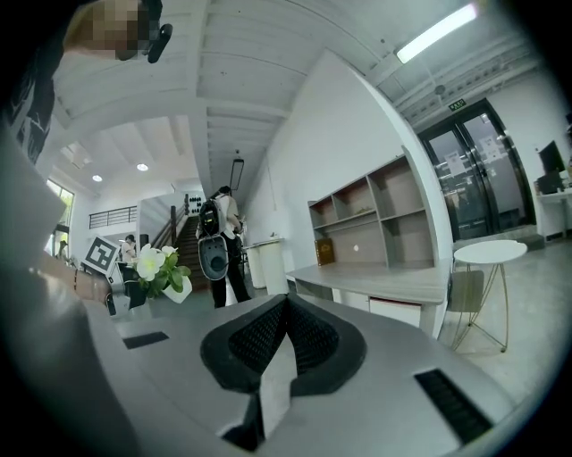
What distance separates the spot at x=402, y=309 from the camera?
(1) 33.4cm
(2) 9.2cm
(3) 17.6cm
1
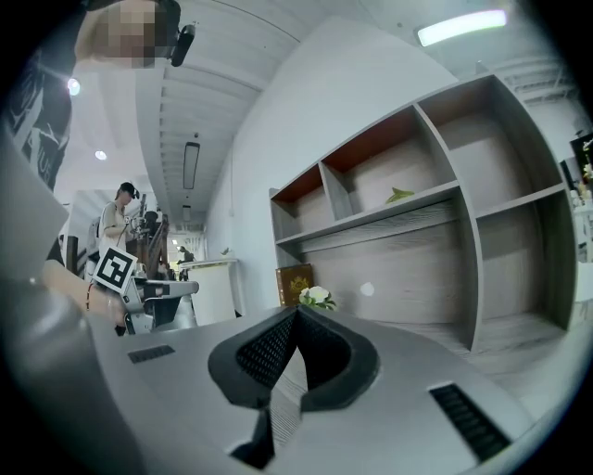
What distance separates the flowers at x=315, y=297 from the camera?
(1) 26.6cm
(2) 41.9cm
2
